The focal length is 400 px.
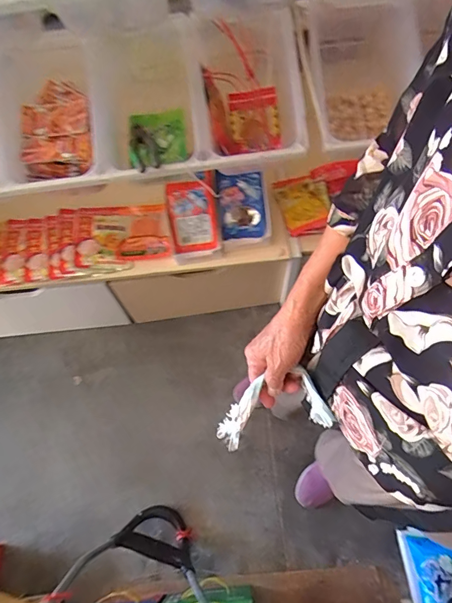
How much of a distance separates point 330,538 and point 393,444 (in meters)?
0.87

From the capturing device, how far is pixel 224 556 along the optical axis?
1.05m

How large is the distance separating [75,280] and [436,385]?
0.93 metres

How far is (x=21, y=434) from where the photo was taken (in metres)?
1.19

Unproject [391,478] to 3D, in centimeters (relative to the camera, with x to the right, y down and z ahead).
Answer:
(15.2, 16.2, 36.8)

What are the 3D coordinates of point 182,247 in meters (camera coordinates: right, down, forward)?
(-0.111, -0.138, 1.022)

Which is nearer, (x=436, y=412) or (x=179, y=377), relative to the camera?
(x=436, y=412)

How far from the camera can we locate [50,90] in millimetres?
891

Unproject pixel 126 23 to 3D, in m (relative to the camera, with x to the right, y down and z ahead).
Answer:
(-0.140, -0.393, 0.567)

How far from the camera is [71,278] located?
3.361ft

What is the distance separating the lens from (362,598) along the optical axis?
98.3 cm

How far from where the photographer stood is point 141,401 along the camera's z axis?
1.20 m

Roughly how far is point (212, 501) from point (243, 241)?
2.333 feet

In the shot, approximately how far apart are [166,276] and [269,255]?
10.73 inches

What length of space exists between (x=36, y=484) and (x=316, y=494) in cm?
76.7

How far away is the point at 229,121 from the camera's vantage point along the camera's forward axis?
0.86m

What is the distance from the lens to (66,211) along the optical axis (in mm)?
1065

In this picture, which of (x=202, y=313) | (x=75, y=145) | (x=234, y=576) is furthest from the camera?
(x=202, y=313)

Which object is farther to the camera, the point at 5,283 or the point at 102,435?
the point at 102,435

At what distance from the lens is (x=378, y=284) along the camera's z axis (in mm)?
282

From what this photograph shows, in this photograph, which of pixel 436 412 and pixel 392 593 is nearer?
pixel 436 412

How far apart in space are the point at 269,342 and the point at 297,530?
0.83 metres

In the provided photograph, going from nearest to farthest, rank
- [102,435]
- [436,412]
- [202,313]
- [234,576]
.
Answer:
[436,412] < [234,576] < [102,435] < [202,313]
